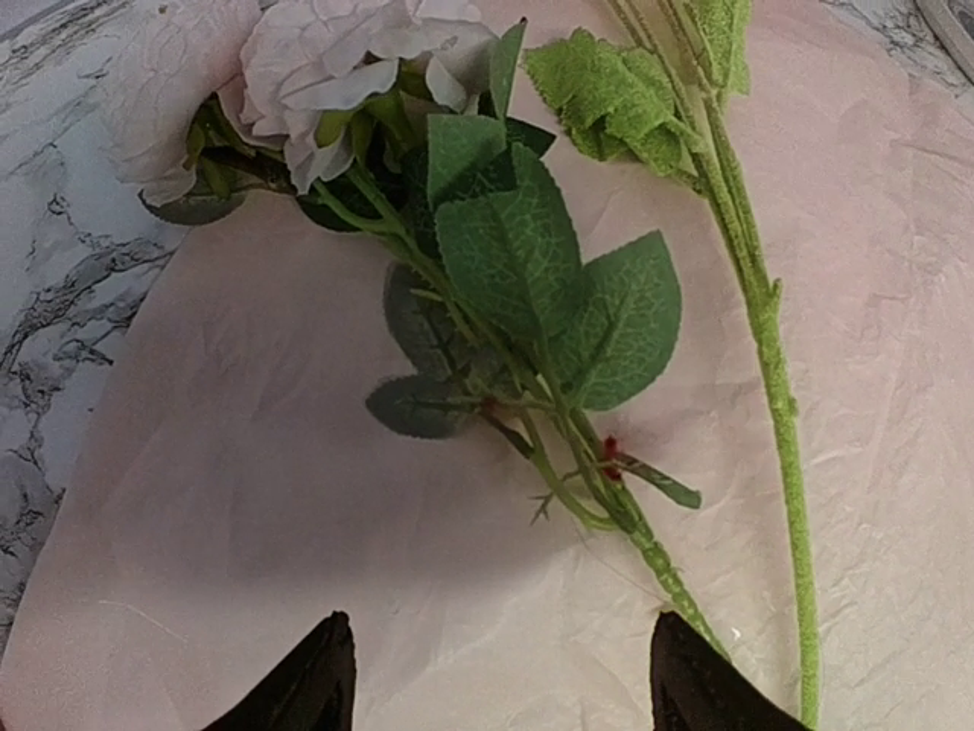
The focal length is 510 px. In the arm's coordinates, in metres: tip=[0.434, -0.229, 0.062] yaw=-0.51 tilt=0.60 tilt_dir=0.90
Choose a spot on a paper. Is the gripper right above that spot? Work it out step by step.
Paper: pixel (241, 506)
Going straight down, the gripper lands at: (483, 583)
Gap right in the picture ≈ -0.074 m
Gap up in the picture ≈ 0.023 m
Picture right, in the arm's axes = (cos(yaw), sin(yaw)) = (cos(-0.51), sin(-0.51)) = (0.873, -0.488)
Picture up, in the arm's axes = (-sin(yaw), cos(yaw)) = (0.488, 0.873)
Move = gap right × picture right + gap up × picture up = -0.074 × (0.873, -0.488) + 0.023 × (0.488, 0.873) = (-0.053, 0.056) m
Target = tip + move = (0.434, -0.229) + (-0.053, 0.056) = (0.381, -0.173) m
Distance to move = √((-0.053)² + 0.056²) = 0.077 m
Lined up (within 0.02 m)? 0.077 ≥ 0.02, so no
